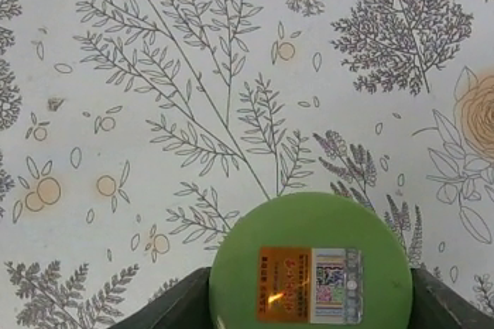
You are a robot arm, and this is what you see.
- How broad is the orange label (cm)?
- 1.3cm
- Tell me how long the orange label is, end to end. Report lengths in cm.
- 1.8cm
